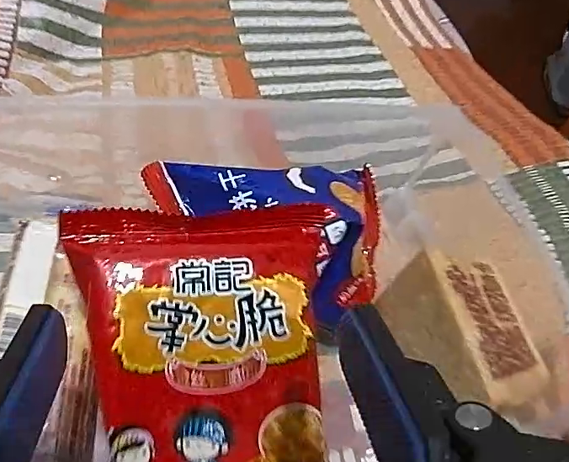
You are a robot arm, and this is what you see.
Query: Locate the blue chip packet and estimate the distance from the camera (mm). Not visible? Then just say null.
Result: (289, 193), 204 mm
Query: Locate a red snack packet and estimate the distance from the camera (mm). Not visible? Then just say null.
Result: (205, 353), 162 mm
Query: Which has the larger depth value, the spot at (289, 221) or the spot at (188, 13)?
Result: spot at (188, 13)
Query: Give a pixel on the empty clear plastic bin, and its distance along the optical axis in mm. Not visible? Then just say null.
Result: null
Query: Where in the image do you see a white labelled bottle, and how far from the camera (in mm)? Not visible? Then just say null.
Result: null
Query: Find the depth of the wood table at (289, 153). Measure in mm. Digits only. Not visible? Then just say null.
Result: null
